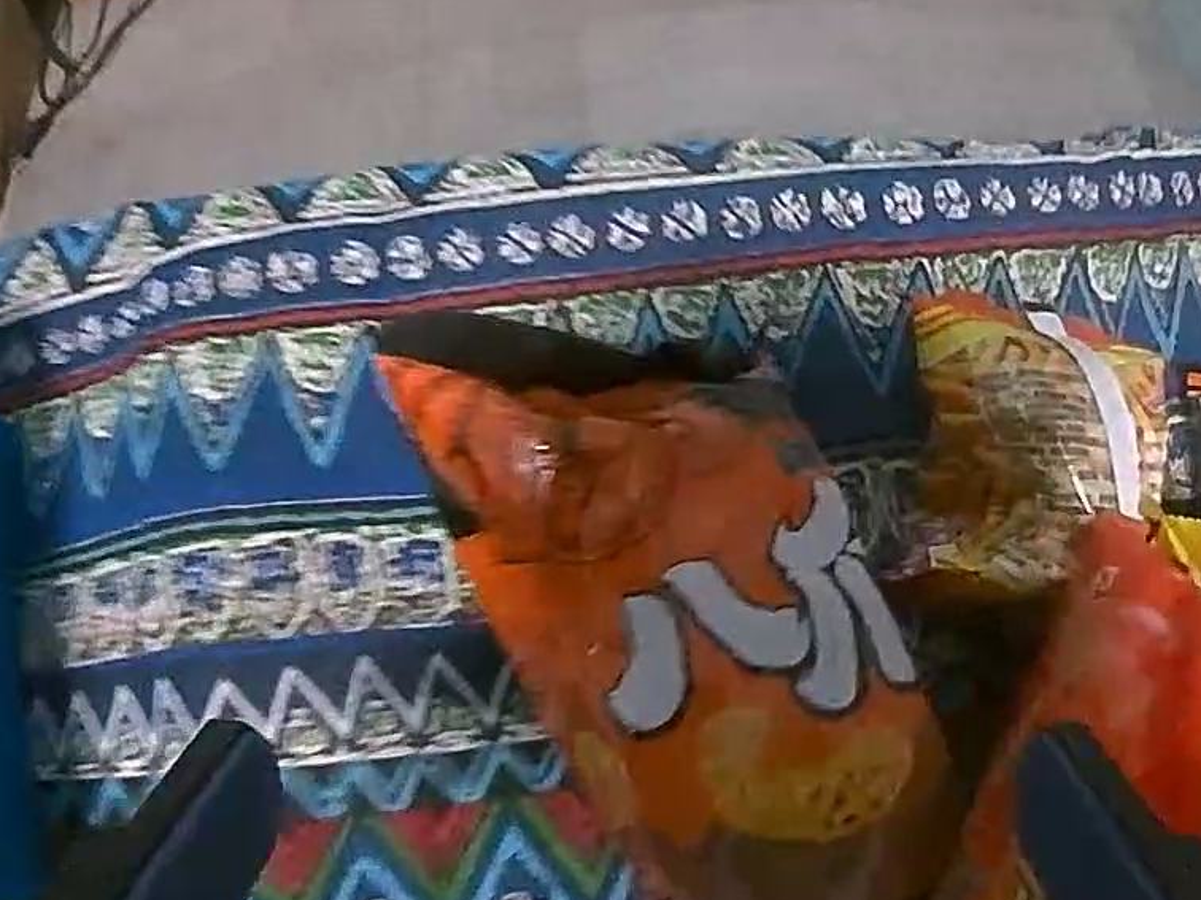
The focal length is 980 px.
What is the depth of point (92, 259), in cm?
24.6
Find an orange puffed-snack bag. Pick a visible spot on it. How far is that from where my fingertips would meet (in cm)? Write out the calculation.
Where the fingertips would meet: at (640, 710), depth ≈ 13.1 cm
Orange puffed-snack bag: at (661, 557), depth ≈ 16.6 cm
Ahead = object depth - fingertip depth = 16.6 - 13.1 = 3.5 cm
Right of the fingertips ≈ 0.4 cm
Down from the fingertips ≈ -1.7 cm
Total distance = √(ahead² + right² + down²) = √(3.5² + 0.4² + (-1.7)²) = 3.9 cm
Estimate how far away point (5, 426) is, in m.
0.237
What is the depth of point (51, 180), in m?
0.680
